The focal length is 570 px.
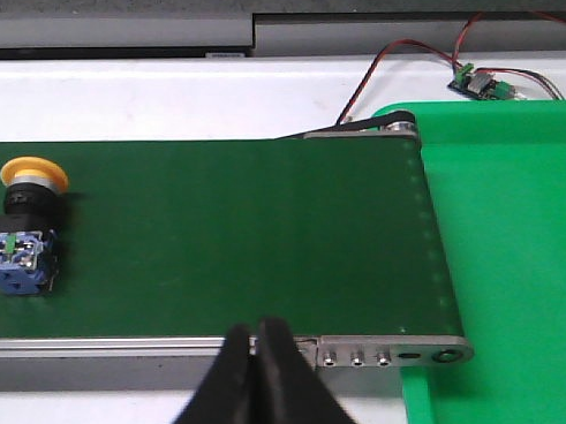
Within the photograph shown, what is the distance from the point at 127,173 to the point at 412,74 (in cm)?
30.1

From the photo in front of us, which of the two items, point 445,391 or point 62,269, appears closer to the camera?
point 62,269

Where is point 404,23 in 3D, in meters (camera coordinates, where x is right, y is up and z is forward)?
(0.113, 0.176, 0.540)

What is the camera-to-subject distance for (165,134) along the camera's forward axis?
0.489 m

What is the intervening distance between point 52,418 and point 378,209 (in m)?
0.233

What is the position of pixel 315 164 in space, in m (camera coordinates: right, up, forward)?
(0.021, 0.032, 0.375)

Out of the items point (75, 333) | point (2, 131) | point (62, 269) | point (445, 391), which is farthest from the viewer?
point (2, 131)

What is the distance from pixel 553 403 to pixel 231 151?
0.248m

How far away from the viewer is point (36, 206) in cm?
31.9

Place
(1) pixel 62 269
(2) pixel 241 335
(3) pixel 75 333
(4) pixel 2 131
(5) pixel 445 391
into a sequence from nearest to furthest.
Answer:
(2) pixel 241 335 → (3) pixel 75 333 → (1) pixel 62 269 → (5) pixel 445 391 → (4) pixel 2 131

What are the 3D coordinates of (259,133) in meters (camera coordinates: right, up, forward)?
(-0.020, 0.069, 0.492)

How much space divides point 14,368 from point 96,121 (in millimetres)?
240

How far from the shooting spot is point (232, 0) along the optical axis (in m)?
0.497

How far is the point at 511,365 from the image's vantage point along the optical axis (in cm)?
35.6

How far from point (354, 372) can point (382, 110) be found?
213 millimetres

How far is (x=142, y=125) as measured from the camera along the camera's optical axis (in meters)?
0.495

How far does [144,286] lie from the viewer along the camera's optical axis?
31.6 centimetres

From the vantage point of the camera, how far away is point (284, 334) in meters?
0.104

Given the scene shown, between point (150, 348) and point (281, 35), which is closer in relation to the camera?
point (150, 348)

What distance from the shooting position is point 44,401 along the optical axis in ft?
1.119

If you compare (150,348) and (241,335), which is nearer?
(241,335)

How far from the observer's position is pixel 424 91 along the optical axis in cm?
52.6

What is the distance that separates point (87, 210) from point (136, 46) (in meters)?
0.265
